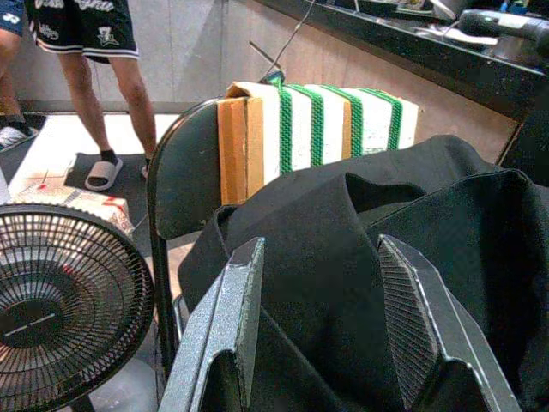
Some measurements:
Prompt: Tell me if the black folding chair seen at [184, 172] is nearer to the camera than 76 centimetres. Return a boolean.
Response: true

Prompt: If I drew a straight line from pixel [400, 56] to the black folding chair seen at [184, 172], how long would it be?
Response: about 50.4 centimetres

Prompt: Please tell me the depth of pixel [400, 56] as seen from the camera.
Response: about 69.2 centimetres

